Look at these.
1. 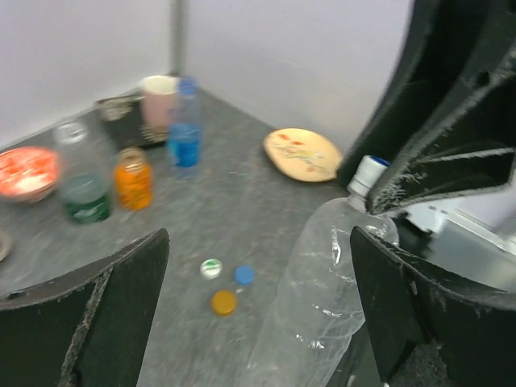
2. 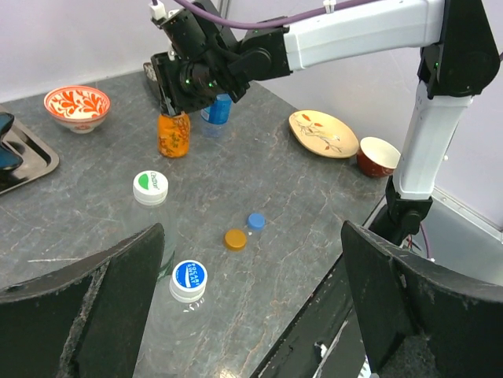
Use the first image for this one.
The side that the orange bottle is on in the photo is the left.
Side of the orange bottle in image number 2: left.
